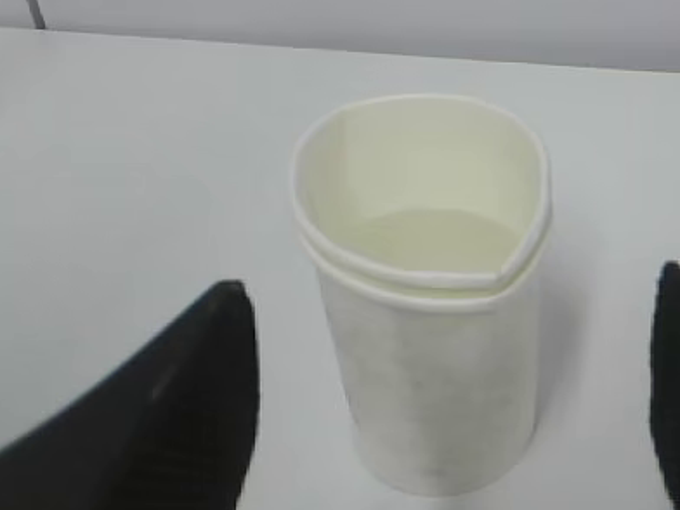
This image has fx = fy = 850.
For the fingers to point straight at the cup located at (424,344), how much horizontal and vertical travel is needed? Answer: 0.2 inches left, 1.8 inches down
Range to the cup located at (424,344)? Answer: 7.6 inches
